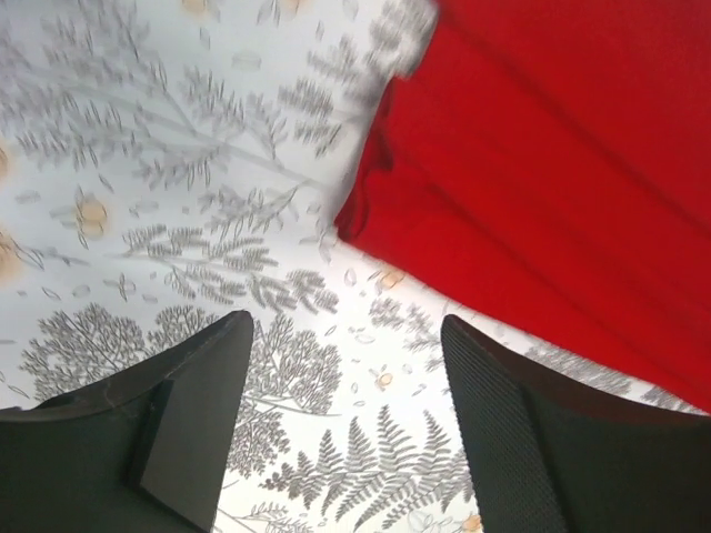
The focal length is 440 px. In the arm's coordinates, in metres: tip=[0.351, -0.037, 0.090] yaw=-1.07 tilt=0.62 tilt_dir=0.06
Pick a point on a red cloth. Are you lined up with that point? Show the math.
Red cloth: at (534, 178)
Spot straight below the gripper: (300, 260)
Offset right in the image ≈ 0.125 m
Offset up in the image ≈ 0.039 m
Image right, in the arm's axes = (cos(yaw), sin(yaw)) = (cos(-1.07), sin(-1.07)) = (0.480, -0.877)
Image up, in the arm's axes = (-sin(yaw), cos(yaw)) = (0.877, 0.480)
Move = offset right · image right + offset up · image up = 0.125 · (0.480, -0.877) + 0.039 · (0.877, 0.480) = (0.094, -0.091) m
Goal = tip + move = (0.351, -0.037) + (0.094, -0.091) = (0.445, -0.128) m
Length of the move = √(0.094² + (-0.091)²) = 0.131 m
Lined up (within 0.02 m)? 0.131 ≥ 0.02, so no
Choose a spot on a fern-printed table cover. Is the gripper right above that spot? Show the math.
Fern-printed table cover: at (181, 136)
Spot straight below the gripper: (300, 260)
Offset right in the image ≈ -0.050 m
Offset up in the image ≈ 0.060 m
Image right, in the arm's axes = (cos(yaw), sin(yaw)) = (cos(-1.07), sin(-1.07)) = (0.480, -0.877)
Image up, in the arm's axes = (-sin(yaw), cos(yaw)) = (0.877, 0.480)
Move = offset right · image right + offset up · image up = -0.050 · (0.480, -0.877) + 0.060 · (0.877, 0.480) = (0.029, 0.073) m
Goal = tip + move = (0.351, -0.037) + (0.029, 0.073) = (0.380, 0.036) m
Length of the move = √(0.029² + 0.073²) = 0.079 m
Lined up (within 0.02 m)? 0.079 ≥ 0.02, so no
